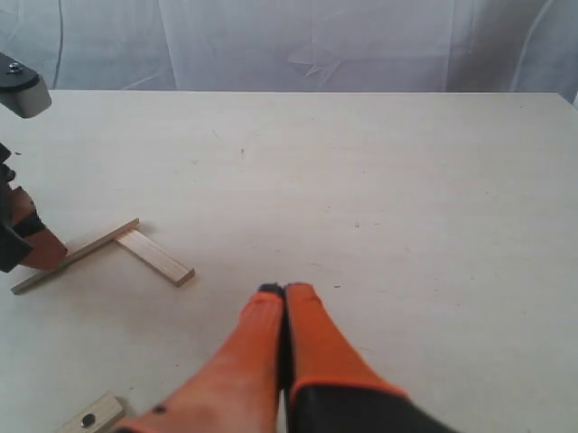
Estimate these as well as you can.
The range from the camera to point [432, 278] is 36.0 centimeters.
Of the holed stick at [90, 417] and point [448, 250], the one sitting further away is point [448, 250].
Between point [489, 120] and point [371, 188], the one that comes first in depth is point [371, 188].
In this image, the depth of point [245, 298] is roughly 34.6 centimeters.
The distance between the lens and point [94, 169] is 50.9 centimeters.
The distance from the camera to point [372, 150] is 53.4 centimeters.
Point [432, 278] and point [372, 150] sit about 21.3 centimeters from each other.
